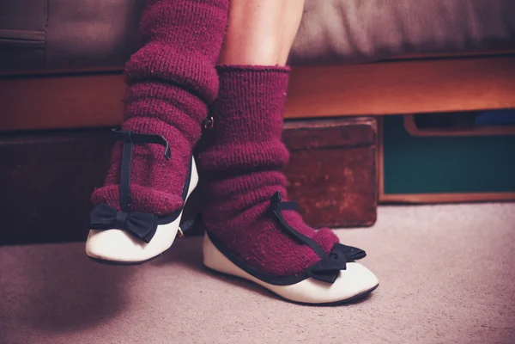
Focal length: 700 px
Which one is less deep in the scene, the white ballet flat shoe at (x=311, y=281) or the brown leather suitcase at (x=333, y=170)? Use a full sentence.
Between the brown leather suitcase at (x=333, y=170) and the white ballet flat shoe at (x=311, y=281), the nearer to the camera turns out to be the white ballet flat shoe.

narrower than 6.8 cm, the ribbed knit sock at (x=252, y=173)?
no

